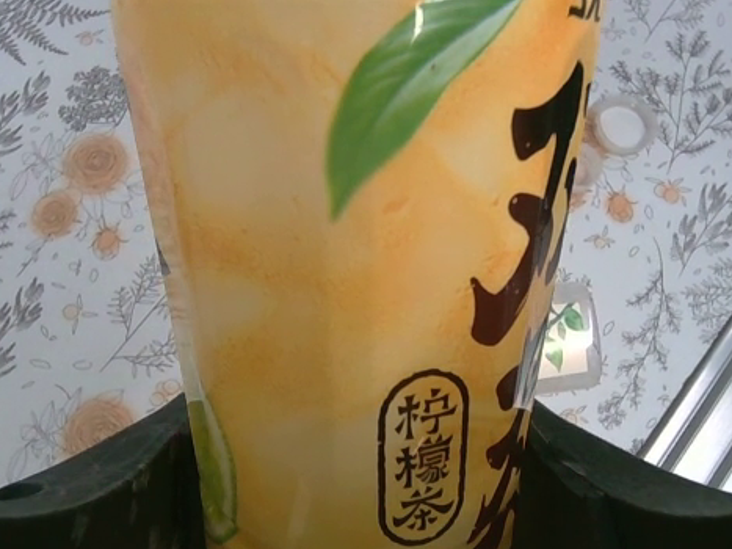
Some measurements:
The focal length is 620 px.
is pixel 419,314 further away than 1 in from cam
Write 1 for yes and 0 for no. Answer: 1
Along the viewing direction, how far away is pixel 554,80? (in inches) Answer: 2.5 in.
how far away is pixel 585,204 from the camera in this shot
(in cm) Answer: 41.5 cm.
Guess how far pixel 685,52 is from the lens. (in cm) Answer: 45.4 cm.
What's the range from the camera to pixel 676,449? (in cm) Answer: 37.7 cm.
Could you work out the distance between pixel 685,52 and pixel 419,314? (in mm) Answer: 480 mm.
